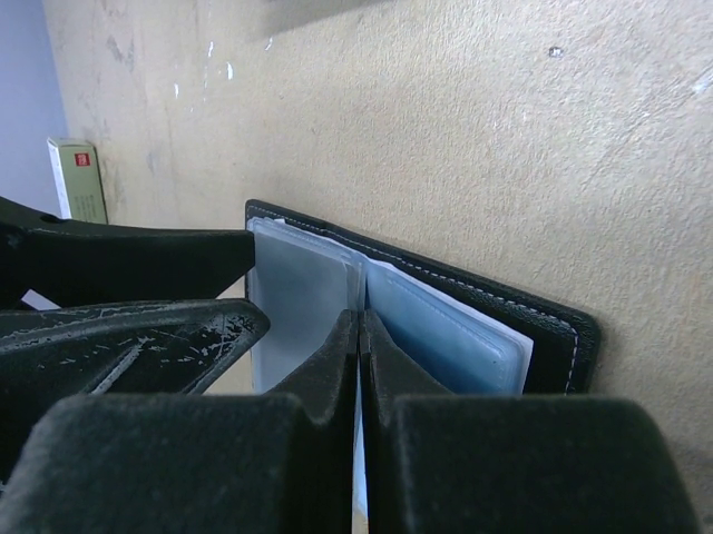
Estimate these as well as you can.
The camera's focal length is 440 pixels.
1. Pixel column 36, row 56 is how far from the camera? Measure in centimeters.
Roughly 53.5 cm.
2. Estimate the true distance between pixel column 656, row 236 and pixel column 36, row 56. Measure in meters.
My estimate is 0.697 m.
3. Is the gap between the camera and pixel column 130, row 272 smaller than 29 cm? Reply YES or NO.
YES.
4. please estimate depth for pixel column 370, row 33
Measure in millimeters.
It's 127 mm away.
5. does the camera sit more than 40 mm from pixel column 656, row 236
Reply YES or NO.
YES.
